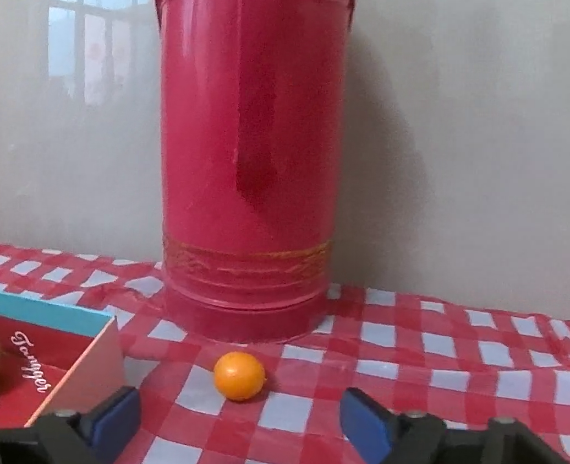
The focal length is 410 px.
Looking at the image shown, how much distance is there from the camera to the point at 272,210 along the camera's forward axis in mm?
283

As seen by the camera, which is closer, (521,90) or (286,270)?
(286,270)

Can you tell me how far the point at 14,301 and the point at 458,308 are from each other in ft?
1.327

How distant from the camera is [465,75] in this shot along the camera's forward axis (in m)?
0.365

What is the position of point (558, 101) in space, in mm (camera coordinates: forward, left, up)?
(349, -291, 149)

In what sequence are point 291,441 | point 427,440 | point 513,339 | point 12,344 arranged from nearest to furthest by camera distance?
point 427,440, point 291,441, point 12,344, point 513,339

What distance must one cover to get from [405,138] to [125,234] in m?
0.344

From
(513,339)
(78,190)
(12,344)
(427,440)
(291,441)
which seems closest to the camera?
(427,440)

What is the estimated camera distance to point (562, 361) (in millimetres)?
308

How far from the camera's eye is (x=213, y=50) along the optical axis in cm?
24.8

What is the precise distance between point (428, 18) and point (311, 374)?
1.147 feet

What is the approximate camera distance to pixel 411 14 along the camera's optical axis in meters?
0.357

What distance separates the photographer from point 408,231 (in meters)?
0.422

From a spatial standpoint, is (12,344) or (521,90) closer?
(12,344)

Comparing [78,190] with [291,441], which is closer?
[291,441]

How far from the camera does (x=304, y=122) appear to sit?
271 mm

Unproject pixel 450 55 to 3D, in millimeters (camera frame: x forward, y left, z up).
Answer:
(362, -167, 181)

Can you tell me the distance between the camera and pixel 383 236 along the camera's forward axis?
0.428 meters

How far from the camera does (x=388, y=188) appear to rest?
413 mm

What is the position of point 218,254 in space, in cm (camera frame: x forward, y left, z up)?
(29.3, 4.8, -1.6)

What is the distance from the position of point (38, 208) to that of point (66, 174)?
0.076 m

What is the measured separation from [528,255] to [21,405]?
49.4 cm

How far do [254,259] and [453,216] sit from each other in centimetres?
23.3
